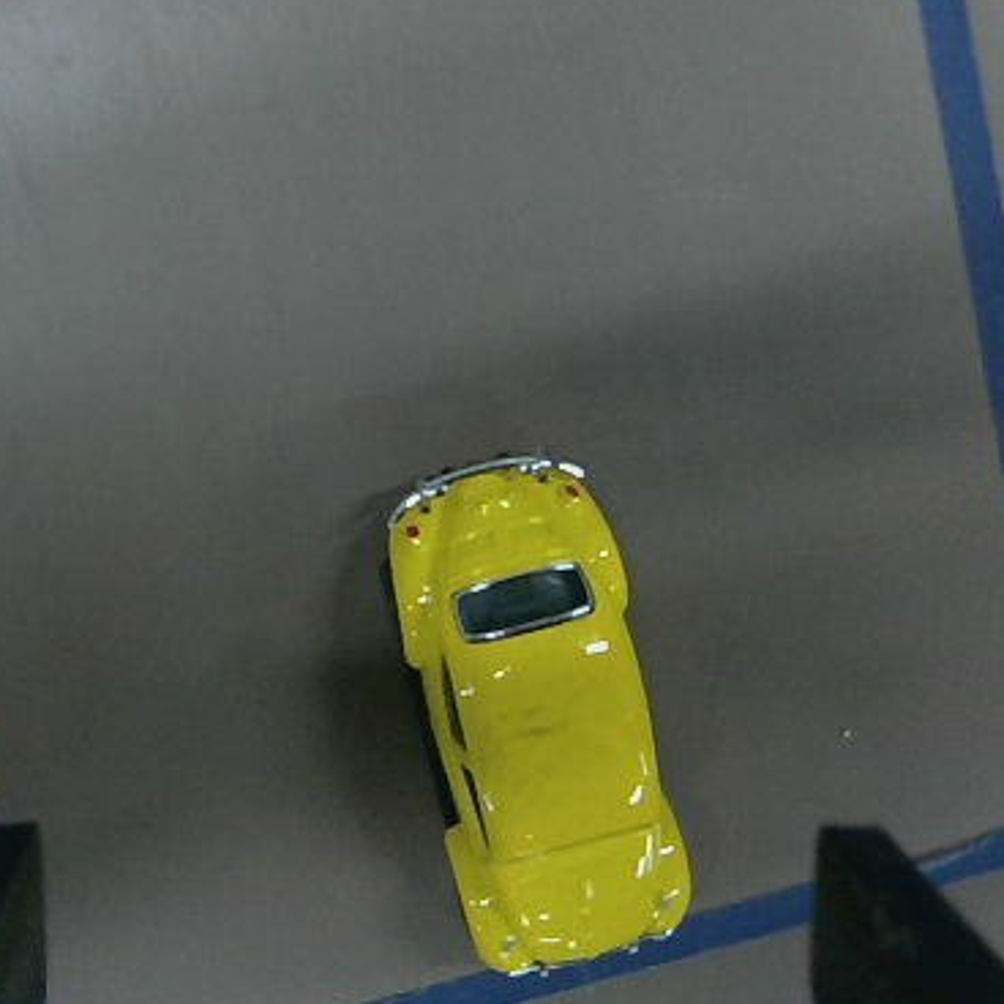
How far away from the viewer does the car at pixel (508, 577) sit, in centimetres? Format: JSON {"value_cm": 24.5}
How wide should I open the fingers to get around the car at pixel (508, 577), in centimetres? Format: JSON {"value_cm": 4.3}
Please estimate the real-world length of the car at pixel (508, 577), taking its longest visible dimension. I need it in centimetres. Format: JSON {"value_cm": 10.5}
